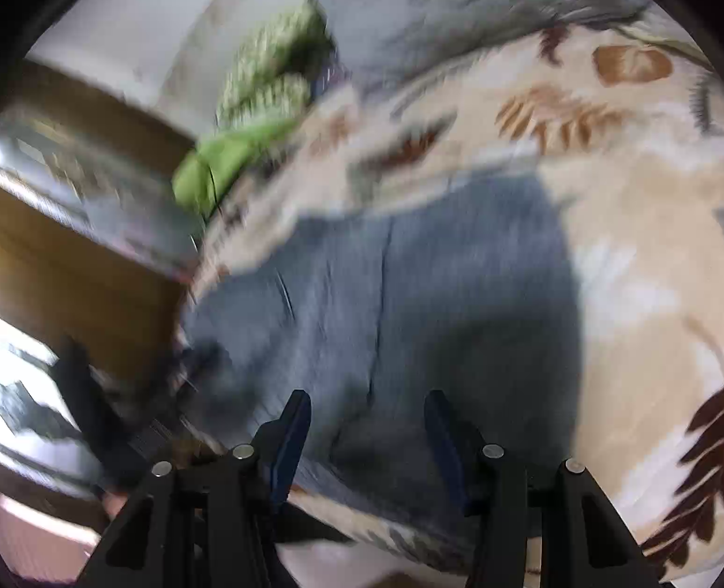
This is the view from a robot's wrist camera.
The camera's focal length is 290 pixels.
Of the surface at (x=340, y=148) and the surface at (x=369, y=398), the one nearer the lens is the surface at (x=369, y=398).
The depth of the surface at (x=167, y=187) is 0.924 m.
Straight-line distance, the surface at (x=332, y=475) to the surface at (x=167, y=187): 1.237 m.
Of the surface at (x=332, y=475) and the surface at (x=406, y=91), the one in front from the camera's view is the surface at (x=332, y=475).
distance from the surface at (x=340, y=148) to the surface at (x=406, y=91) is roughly 0.146 m
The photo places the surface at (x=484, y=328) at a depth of 0.133 m.
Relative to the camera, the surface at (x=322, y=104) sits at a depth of 0.546 m.
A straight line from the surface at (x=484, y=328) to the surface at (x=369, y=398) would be 0.075 m long.
